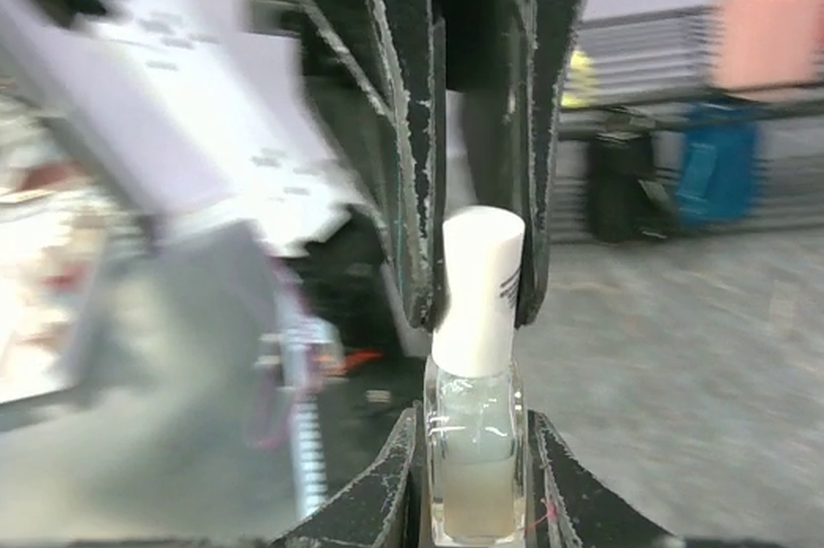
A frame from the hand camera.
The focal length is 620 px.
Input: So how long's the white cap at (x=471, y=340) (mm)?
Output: 34mm.
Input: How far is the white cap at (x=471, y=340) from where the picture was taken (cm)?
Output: 11.9cm.
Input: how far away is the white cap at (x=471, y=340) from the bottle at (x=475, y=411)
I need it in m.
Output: 0.014m.
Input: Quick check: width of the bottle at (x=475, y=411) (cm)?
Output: 1.9cm.
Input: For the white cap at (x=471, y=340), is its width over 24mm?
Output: No.
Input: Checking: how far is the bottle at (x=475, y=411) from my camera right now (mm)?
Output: 121mm.
